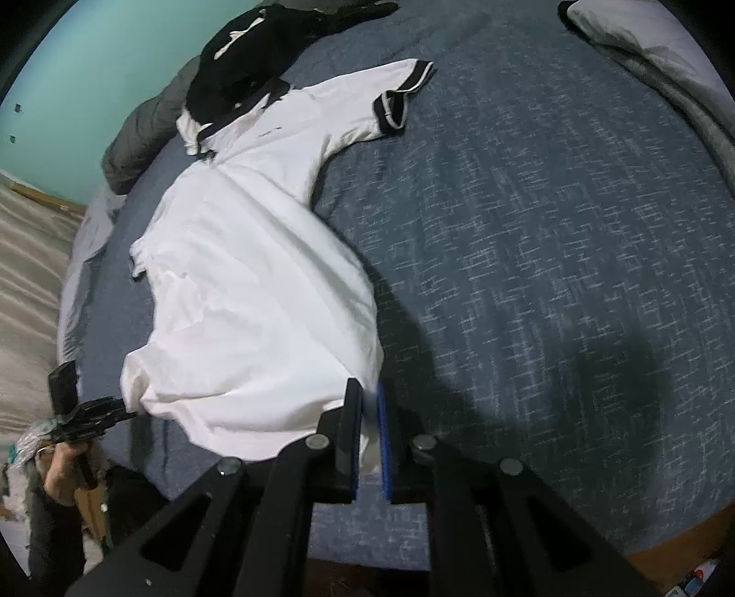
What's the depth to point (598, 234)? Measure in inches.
5.2 inches

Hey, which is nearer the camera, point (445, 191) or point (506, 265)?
point (506, 265)

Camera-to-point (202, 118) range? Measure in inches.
19.5 inches

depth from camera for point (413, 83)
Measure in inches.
9.6 inches

